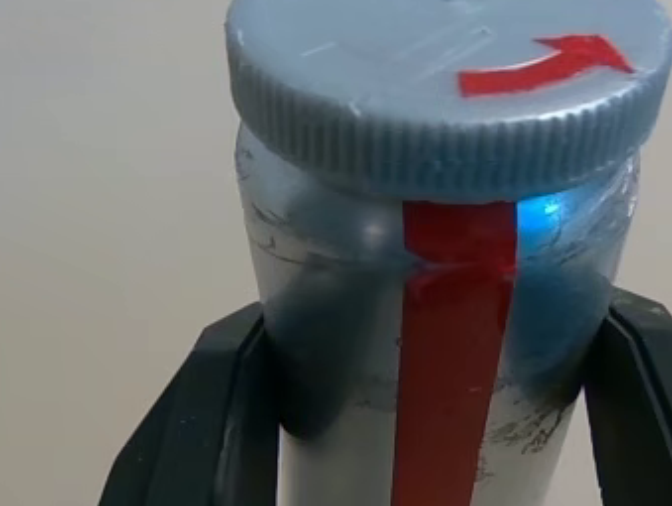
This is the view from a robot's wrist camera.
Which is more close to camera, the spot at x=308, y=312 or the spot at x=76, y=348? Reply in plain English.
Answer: Of the spot at x=308, y=312 and the spot at x=76, y=348, the lower depth value goes to the spot at x=308, y=312.
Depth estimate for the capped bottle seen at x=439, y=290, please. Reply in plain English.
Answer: From the lens, the capped bottle seen at x=439, y=290 is about 8.6 centimeters away.
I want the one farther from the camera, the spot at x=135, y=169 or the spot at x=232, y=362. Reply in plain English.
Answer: Seen from the camera, of the spot at x=135, y=169 and the spot at x=232, y=362 the further one is the spot at x=135, y=169.
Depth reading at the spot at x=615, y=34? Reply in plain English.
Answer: The distance from the camera to the spot at x=615, y=34 is 8.4 centimeters.
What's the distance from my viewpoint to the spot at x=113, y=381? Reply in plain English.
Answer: The distance from the camera to the spot at x=113, y=381 is 22.8 centimeters.
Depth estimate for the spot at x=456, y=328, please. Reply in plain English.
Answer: The z-distance from the camera to the spot at x=456, y=328 is 9.0 centimeters.
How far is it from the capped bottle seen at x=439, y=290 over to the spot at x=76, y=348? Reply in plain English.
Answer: Taking depth into account, the capped bottle seen at x=439, y=290 and the spot at x=76, y=348 are 17.9 centimeters apart.
